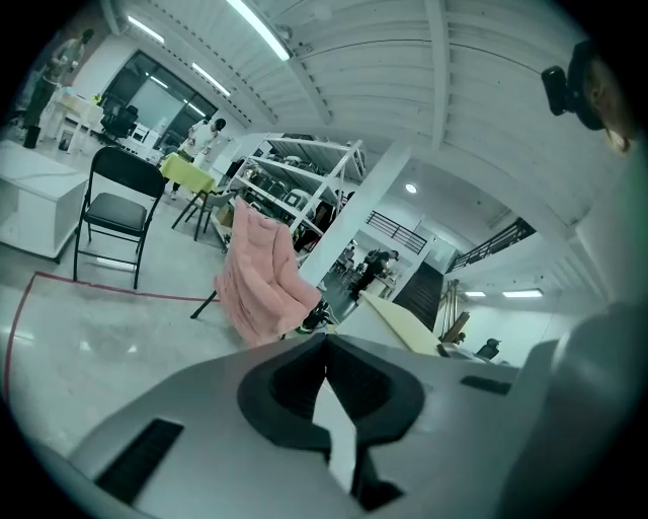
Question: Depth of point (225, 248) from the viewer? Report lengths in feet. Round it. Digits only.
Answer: 7

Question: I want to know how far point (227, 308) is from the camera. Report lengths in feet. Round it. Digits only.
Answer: 3

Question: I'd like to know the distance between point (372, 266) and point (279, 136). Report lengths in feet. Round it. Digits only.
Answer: 16

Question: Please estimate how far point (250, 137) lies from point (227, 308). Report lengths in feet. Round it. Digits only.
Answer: 20

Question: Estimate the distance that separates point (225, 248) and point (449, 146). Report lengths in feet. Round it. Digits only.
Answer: 11

